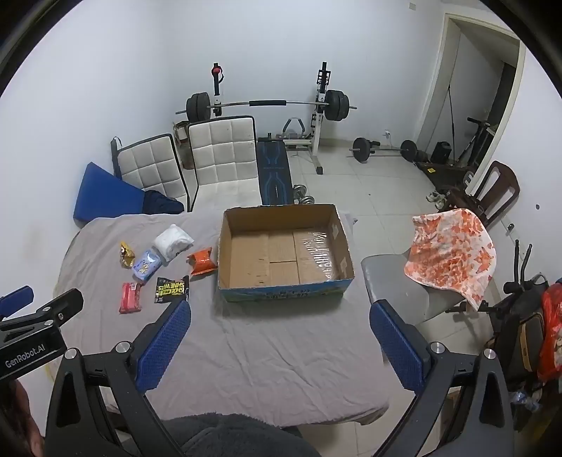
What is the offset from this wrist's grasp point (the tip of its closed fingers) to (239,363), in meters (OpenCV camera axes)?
(-0.102, 0.277, 0.347)

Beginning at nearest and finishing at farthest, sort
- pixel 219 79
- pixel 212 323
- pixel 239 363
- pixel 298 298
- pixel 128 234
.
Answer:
pixel 239 363 → pixel 212 323 → pixel 298 298 → pixel 128 234 → pixel 219 79

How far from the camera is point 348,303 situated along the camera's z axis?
0.581 m

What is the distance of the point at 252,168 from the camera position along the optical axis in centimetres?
131.9

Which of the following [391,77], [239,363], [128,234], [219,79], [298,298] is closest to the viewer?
[239,363]

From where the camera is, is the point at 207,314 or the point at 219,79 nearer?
the point at 207,314

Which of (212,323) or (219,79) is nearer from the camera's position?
(212,323)

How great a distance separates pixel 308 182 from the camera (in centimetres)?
202.4

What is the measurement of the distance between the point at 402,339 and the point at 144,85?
191.3 cm

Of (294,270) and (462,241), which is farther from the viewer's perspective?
(462,241)

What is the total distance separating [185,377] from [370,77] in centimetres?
275.5

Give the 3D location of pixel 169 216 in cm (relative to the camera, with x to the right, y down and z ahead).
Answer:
(-42.3, -8.5, 75.5)

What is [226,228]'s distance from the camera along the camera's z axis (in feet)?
2.098

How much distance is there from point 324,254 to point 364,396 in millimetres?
446

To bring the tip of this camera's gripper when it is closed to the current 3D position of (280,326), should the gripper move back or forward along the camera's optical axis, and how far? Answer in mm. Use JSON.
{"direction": "forward", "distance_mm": 413}

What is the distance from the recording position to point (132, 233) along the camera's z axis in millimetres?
703

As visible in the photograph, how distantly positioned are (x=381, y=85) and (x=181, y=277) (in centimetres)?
261.7

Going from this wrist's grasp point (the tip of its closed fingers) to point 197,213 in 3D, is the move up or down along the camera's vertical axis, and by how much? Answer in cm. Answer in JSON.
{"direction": "up", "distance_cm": 12.7}

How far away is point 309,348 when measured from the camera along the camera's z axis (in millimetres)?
506

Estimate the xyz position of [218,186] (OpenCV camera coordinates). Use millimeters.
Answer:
(-388, -332, 1326)

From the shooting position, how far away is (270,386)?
443 mm

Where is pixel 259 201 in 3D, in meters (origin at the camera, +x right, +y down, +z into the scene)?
(-0.115, -0.214, 1.253)

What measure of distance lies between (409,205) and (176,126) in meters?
2.509

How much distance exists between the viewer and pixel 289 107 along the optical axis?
1987mm

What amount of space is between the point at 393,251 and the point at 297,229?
48.16 inches

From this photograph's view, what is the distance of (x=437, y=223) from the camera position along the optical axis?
0.843 meters

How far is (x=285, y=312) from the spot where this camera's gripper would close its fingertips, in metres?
0.467
